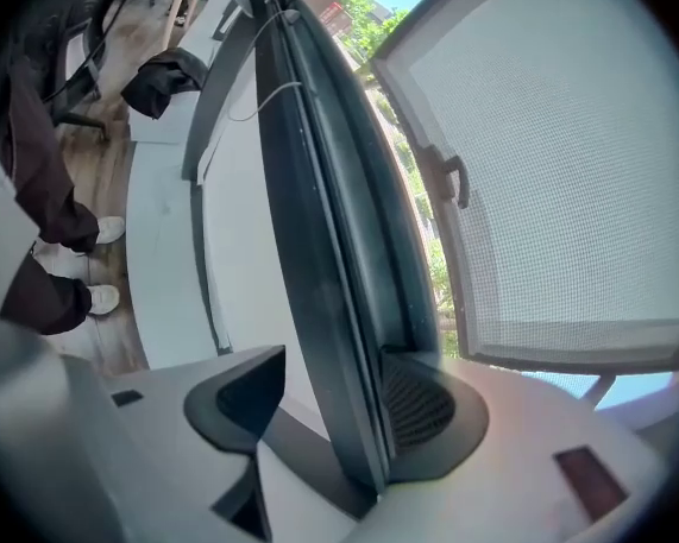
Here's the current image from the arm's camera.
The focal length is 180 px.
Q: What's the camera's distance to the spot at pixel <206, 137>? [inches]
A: Maybe 19.0 in.
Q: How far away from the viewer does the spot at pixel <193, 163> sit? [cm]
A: Its depth is about 57.8 cm.
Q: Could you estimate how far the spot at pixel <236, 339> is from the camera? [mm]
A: Roughly 664 mm.
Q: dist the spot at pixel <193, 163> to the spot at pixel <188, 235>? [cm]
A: I'd say 33.2 cm.
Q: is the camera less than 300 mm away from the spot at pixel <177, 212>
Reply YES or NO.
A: NO
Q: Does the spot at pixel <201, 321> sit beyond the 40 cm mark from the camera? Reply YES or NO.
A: YES
